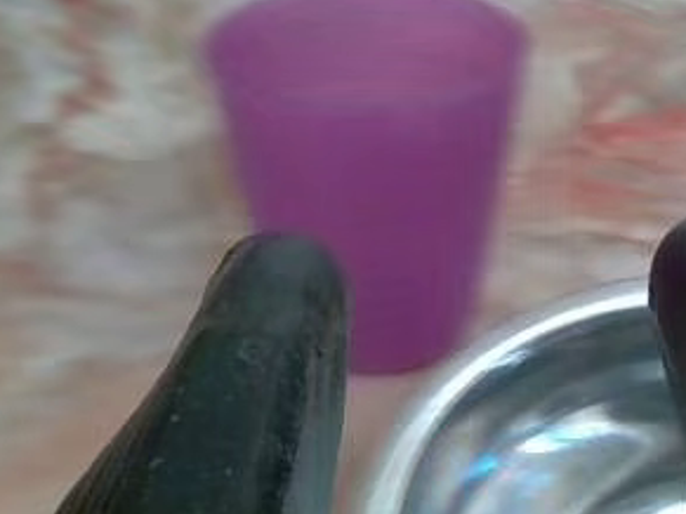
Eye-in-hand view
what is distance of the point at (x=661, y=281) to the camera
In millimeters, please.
101 millimeters
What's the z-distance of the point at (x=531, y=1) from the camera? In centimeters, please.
47 centimeters
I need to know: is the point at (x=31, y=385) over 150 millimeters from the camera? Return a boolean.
true
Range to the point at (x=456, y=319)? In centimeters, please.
24 centimeters
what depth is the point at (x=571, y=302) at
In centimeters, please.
19 centimeters
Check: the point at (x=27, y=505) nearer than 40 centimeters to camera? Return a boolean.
true
